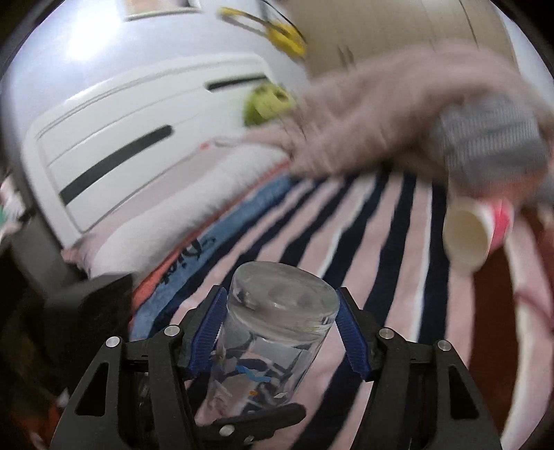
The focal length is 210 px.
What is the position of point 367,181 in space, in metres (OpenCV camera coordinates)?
(0.211, -0.126, 0.447)

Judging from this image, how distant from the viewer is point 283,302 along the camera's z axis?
0.106m

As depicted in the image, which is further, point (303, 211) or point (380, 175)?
point (380, 175)

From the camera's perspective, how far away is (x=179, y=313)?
278 millimetres

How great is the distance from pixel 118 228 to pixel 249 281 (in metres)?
0.373

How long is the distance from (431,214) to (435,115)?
8.18 inches

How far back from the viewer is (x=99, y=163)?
0.512m

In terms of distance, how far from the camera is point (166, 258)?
358mm

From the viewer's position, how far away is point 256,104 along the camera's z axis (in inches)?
36.18

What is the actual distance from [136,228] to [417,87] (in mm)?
634

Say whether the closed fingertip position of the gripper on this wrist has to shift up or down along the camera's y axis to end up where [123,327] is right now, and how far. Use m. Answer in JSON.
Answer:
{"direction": "down", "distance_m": 0.024}

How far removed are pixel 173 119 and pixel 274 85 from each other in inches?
25.23

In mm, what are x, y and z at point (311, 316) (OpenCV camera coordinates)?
(17, 39, 98)

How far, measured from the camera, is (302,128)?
0.670 metres

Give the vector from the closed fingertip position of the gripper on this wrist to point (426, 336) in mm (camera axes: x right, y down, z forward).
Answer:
(151, 64, 28)

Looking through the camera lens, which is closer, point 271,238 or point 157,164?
point 271,238

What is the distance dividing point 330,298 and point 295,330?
0.026 meters

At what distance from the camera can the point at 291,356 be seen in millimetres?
95

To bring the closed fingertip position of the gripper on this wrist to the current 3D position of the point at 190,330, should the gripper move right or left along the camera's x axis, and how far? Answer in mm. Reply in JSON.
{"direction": "left", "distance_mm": 36}

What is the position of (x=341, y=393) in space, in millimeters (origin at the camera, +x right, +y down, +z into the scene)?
(61, 146, 151)

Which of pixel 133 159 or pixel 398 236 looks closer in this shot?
pixel 398 236

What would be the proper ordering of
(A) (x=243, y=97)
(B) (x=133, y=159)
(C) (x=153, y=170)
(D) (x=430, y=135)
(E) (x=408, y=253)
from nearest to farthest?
(E) (x=408, y=253), (D) (x=430, y=135), (B) (x=133, y=159), (C) (x=153, y=170), (A) (x=243, y=97)

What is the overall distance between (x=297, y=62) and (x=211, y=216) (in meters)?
1.901

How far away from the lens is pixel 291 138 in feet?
2.119

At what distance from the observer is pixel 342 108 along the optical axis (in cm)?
53.1

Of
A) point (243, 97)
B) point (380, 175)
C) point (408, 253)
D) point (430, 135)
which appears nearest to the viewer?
point (408, 253)

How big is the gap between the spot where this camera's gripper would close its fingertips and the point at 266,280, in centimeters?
1.5
